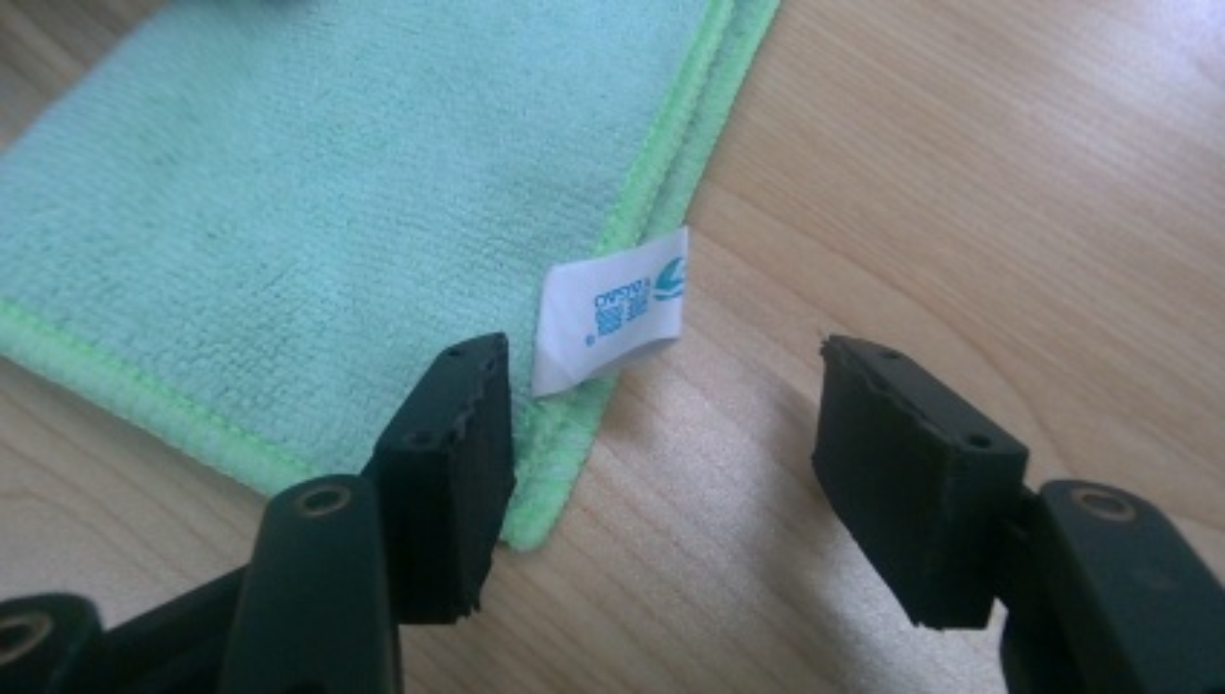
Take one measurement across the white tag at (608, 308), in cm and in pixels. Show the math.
True span ≈ 1.9 cm
Opposite edges: (594, 261), (625, 363)
Span in the image = √((625 − 594)² + (363 − 261)²) = 107 px
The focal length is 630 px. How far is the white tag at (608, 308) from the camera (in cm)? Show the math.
Depth = focal length × true span / span in the image = 630 × 1.9 / 107 = 11.2 cm
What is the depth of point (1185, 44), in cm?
14.7
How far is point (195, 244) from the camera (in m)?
0.12
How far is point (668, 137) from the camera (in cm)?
13.3
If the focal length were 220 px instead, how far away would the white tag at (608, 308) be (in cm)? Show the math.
Depth = focal length × true span / span in the image = 220 × 1.9 / 107 = 3.9 cm
